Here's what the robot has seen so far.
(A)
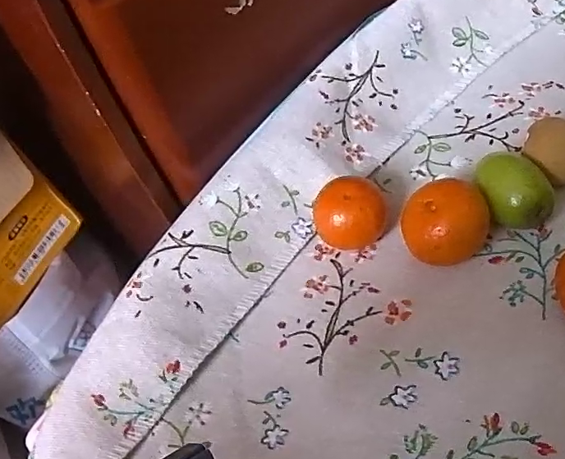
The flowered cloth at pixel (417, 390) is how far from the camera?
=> 0.206 m
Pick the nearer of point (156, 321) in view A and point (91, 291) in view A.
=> point (156, 321) in view A
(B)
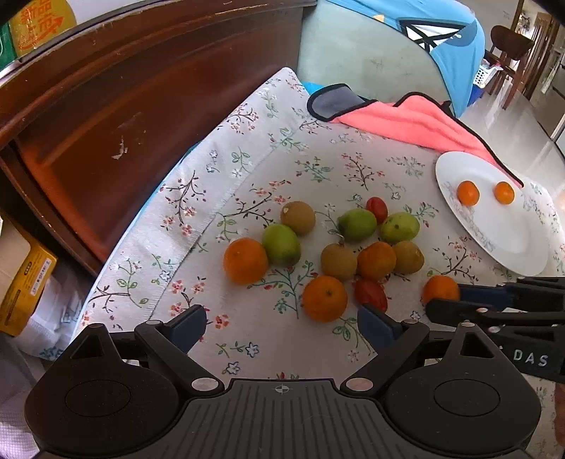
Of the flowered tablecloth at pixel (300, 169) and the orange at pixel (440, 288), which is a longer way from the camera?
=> the flowered tablecloth
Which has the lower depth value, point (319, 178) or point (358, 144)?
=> point (319, 178)
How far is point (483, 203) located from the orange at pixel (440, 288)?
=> 0.192 m
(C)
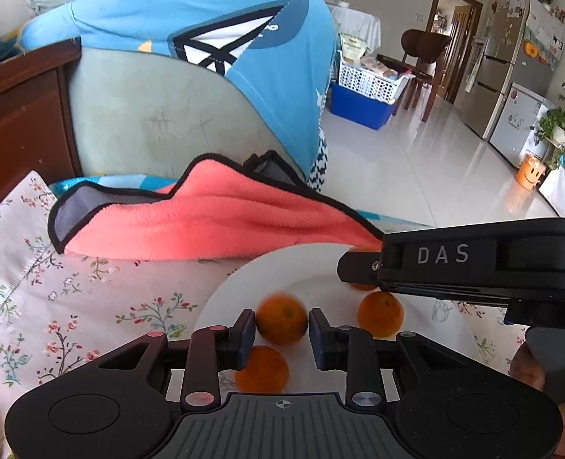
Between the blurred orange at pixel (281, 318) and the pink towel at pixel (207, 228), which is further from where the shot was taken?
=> the pink towel
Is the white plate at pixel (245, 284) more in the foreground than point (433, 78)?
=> yes
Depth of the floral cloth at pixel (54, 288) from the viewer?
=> 0.177 m
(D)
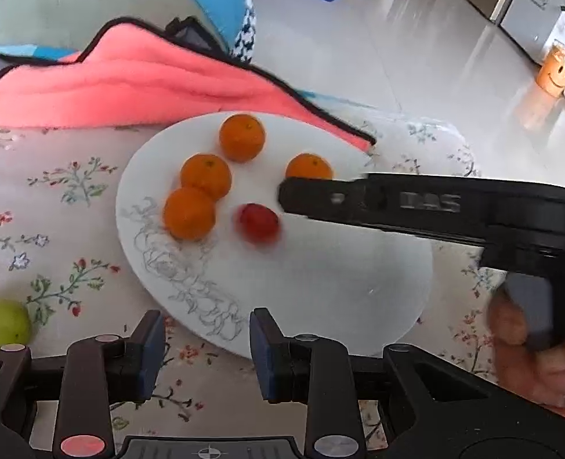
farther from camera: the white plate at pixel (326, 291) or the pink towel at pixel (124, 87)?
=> the pink towel
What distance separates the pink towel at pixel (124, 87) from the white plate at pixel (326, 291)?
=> 0.207 m
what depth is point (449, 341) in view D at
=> 0.269 m
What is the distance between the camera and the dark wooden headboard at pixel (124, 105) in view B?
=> 0.144 m
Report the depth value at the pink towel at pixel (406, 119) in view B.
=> 0.313 m
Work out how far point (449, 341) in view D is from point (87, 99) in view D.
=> 0.307 m
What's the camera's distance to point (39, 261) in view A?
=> 0.406 m
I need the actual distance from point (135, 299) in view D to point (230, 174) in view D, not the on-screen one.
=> 0.099 m
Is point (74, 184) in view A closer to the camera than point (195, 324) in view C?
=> no
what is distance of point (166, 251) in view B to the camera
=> 0.197 m
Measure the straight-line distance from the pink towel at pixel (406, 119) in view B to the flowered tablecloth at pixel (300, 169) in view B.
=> 0.187 m
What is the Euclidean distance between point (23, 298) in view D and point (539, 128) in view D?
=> 1.878 m
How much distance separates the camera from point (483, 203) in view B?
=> 0.270 m
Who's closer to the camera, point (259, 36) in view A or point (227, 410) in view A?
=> point (227, 410) in view A
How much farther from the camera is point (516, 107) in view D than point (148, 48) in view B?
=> 1.467 m
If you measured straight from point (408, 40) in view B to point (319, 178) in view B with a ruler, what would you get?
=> 0.313 m
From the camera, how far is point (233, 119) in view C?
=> 0.276 m
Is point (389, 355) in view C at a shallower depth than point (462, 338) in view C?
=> yes
